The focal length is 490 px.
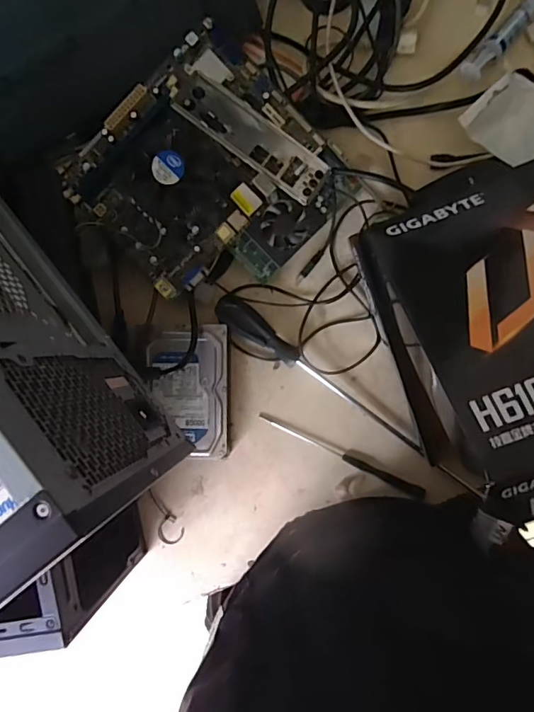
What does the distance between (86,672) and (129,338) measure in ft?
5.886

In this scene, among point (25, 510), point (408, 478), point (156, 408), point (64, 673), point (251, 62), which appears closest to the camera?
point (25, 510)

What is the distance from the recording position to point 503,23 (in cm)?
46.4

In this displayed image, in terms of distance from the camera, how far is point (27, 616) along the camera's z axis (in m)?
0.377

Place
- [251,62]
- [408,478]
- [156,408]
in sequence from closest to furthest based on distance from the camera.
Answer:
[156,408] < [251,62] < [408,478]

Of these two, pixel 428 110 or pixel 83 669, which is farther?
pixel 83 669

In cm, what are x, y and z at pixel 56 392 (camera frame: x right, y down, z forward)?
(-10.9, 1.9, 25.2)

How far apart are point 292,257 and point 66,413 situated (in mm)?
329

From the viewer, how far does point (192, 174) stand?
0.444 m

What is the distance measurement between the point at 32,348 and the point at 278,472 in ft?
1.094

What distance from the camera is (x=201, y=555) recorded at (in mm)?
545

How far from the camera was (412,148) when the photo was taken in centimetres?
50.3

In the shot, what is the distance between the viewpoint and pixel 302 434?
527 millimetres

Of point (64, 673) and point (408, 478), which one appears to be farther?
point (64, 673)

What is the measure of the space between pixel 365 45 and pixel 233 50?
0.135 metres

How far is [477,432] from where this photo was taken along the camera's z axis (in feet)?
1.114

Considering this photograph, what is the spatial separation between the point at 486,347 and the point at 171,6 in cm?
41.3

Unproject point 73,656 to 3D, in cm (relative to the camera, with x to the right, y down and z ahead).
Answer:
(-70.4, 109.3, 176.5)

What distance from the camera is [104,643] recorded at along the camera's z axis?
5.987ft

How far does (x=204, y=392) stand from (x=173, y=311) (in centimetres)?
9.2

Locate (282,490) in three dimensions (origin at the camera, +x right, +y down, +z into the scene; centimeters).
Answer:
(1.7, 14.7, 53.3)

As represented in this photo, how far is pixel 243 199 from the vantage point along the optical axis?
0.453m
